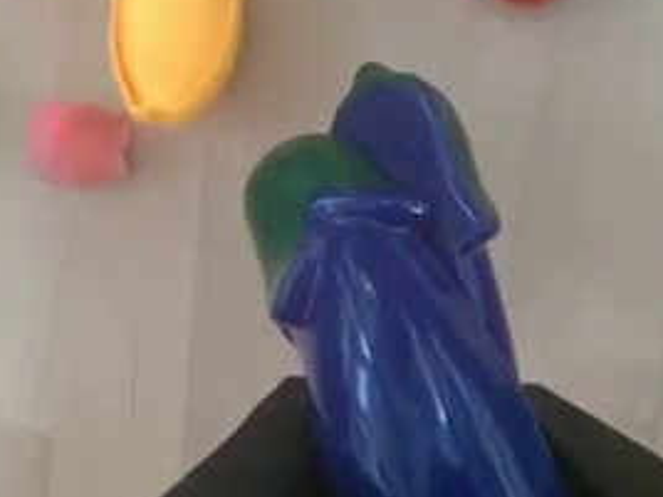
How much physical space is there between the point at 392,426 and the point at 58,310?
0.202 meters

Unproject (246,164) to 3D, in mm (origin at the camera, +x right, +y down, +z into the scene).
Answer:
(-25, -24, 241)

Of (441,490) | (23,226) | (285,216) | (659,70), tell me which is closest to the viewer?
(441,490)

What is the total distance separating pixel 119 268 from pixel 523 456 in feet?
0.637

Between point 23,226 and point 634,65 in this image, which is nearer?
point 634,65

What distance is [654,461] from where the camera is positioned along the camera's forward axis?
8.1 cm

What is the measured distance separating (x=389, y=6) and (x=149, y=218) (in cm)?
9.5

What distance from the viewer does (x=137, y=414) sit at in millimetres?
257

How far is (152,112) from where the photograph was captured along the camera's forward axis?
8.21 inches

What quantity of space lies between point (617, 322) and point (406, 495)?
0.534 ft

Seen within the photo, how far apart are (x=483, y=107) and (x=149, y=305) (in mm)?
117

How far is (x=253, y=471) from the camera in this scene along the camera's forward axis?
75 millimetres

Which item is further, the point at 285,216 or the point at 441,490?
the point at 285,216

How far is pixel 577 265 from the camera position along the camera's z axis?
22.4cm

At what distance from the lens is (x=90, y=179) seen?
0.761 ft

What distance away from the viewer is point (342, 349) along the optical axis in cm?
8.5

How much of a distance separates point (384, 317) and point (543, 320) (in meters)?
0.154

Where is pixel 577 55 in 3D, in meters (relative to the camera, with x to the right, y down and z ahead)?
(0.066, -0.051, 0.218)

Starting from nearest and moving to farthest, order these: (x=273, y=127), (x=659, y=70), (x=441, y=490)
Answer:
(x=441, y=490) < (x=659, y=70) < (x=273, y=127)

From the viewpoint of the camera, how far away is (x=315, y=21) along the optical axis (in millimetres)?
232

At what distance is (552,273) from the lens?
0.226 meters

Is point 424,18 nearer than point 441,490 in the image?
No

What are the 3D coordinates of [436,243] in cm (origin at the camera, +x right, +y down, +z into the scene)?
(1.3, 0.0, 9.7)
